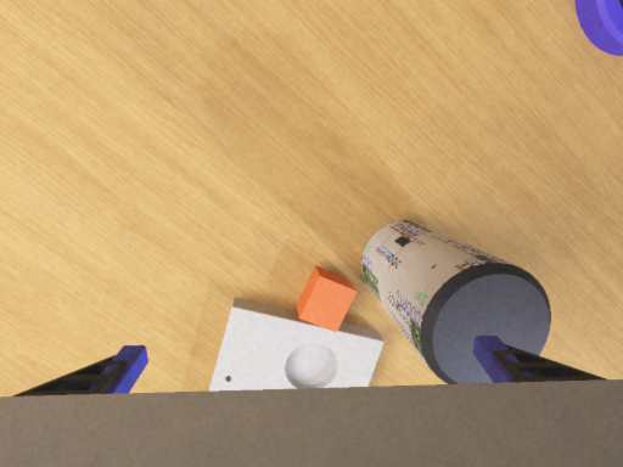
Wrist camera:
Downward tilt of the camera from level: 76°
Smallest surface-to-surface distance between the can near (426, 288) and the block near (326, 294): 1.0 centimeters
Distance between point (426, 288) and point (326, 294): 9.7 centimeters
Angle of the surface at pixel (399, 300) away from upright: 0°
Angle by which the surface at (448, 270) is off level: 90°
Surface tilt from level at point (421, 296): 90°
